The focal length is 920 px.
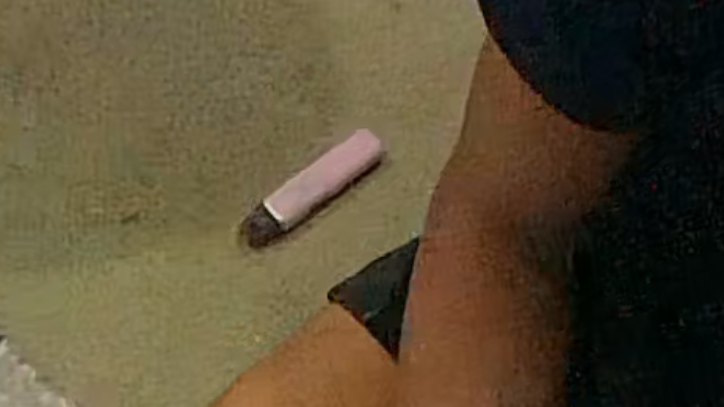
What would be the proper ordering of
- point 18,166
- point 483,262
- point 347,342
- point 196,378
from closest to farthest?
point 483,262 → point 347,342 → point 196,378 → point 18,166

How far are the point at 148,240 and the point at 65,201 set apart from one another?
0.066m

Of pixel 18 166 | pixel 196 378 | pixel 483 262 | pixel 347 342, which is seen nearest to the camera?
pixel 483 262

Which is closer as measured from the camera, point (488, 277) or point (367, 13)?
point (488, 277)

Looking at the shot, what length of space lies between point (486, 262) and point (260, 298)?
0.755 feet

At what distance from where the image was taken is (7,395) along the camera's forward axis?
1.940ft

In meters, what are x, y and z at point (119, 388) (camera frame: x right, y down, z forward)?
(-0.153, 0.118, 0.591)

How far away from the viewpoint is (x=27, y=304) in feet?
2.019

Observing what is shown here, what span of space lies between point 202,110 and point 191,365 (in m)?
0.188

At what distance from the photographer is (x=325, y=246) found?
61.8 cm

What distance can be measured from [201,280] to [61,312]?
0.301ft

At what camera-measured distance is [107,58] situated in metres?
0.681

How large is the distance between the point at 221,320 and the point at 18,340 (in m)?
0.130

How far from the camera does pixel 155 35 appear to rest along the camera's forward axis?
26.88 inches

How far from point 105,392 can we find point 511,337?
290 mm

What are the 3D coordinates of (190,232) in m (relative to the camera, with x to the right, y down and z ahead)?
(-0.115, 0.020, 0.629)

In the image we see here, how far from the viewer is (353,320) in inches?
18.69

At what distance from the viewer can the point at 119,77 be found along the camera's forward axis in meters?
0.677

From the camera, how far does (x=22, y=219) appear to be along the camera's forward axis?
637 millimetres

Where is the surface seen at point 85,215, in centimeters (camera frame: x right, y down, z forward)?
(-18.6, 0.8, 63.7)

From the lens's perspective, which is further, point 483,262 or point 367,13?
point 367,13

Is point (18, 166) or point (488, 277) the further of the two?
point (18, 166)

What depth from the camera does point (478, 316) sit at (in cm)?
42.5
